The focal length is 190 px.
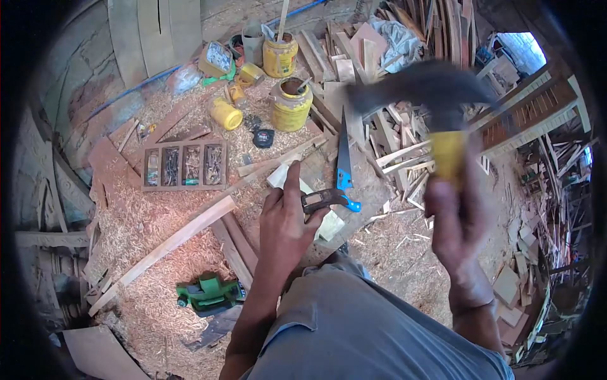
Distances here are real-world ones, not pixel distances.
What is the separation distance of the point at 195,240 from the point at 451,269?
0.72 m

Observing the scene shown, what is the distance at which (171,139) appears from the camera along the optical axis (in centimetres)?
61.9

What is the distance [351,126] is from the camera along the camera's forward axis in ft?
3.50

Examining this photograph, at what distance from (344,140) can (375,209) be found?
31.8 cm

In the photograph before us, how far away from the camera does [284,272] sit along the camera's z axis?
0.910 ft

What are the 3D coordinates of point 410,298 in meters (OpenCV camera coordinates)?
(0.884, 0.906, 1.349)

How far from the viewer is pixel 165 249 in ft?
1.70

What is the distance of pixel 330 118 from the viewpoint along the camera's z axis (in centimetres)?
83.4

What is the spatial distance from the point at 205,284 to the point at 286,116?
654 mm

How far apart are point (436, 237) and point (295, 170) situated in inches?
8.80

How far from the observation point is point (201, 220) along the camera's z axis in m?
0.55

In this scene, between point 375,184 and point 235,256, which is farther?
point 375,184

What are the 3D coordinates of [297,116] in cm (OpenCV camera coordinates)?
(-4.3, -28.5, 66.5)

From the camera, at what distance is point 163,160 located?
0.56 metres

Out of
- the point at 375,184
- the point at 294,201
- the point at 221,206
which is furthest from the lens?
the point at 375,184

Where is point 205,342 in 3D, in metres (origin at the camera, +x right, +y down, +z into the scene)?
(-0.439, 0.623, 0.548)

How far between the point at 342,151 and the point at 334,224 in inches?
11.57

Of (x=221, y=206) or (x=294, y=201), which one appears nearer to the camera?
(x=294, y=201)

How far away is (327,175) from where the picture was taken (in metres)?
0.76

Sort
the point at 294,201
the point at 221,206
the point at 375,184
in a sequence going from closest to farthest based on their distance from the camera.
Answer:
1. the point at 294,201
2. the point at 221,206
3. the point at 375,184

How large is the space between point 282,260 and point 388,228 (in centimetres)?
132.9

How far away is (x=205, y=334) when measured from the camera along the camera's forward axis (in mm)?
554
